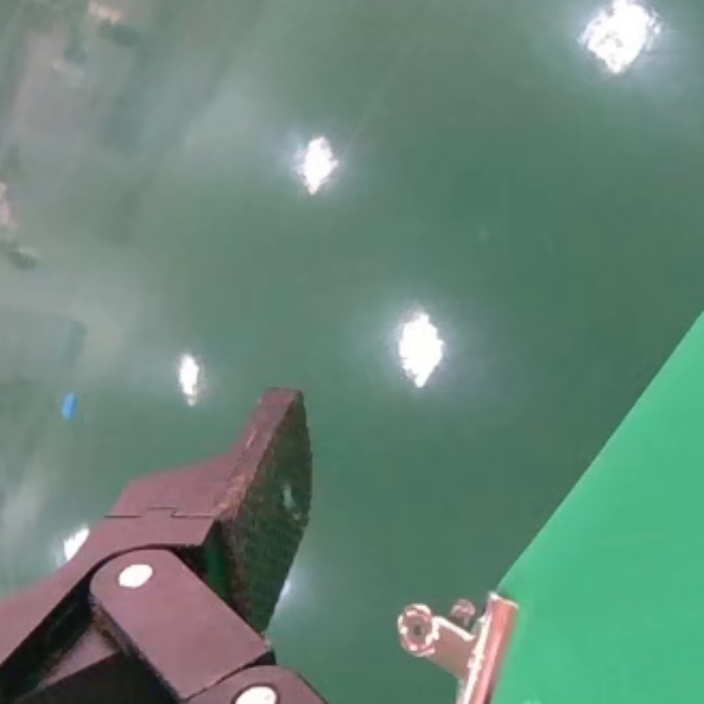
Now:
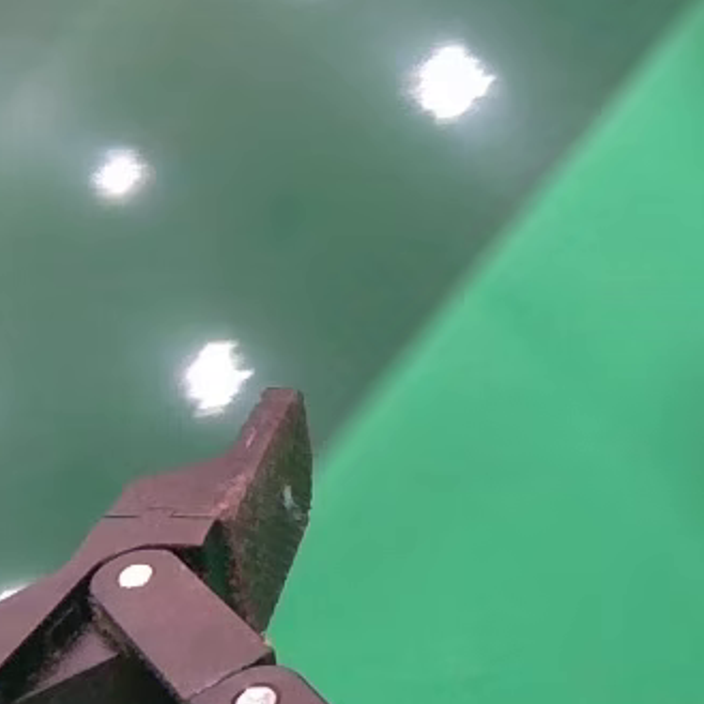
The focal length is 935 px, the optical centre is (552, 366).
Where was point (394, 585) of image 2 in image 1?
[689, 562]
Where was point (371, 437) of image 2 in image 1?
[650, 416]
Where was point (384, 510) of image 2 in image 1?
[670, 488]
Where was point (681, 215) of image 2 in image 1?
out of view
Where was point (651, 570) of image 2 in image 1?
out of view
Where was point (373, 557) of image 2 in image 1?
[663, 535]
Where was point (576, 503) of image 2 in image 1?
out of view
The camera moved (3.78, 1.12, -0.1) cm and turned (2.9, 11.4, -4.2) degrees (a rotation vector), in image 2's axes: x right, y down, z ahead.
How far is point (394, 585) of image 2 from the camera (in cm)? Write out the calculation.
Same point in image 1: (689, 562)
Lens distortion: small
With the camera's turn undone = (689, 562) rotated by (-2.9, -11.4, 4.2) degrees = (486, 613)
Shift in x = 486 - 394 = 92 px
Pixels from centre = 486 - 552 = -66 px
Depth = (focal length * move right - pixels from centre * move ahead) / shift = (935 * 3.78 - (-66) * (-0.1)) / 92 = (3534.3 - 6.6) / 92 = 3527.7 / 92 = 38.3 cm
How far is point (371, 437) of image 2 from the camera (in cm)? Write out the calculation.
Same point in image 1: (650, 416)
Lens distortion: small
With the camera's turn undone = (650, 416) rotated by (-2.9, -11.4, 4.2) degrees = (458, 464)
Shift in x = 458 - 371 = 87 px
Pixels from centre = 458 - 552 = -94 px
Depth = (focal length * move right - pixels from centre * move ahead) / shift = (935 * 3.78 - (-94) * (-0.1)) / 87 = (3534.3 - 9.4) / 87 = 3524.9 / 87 = 40.5 cm
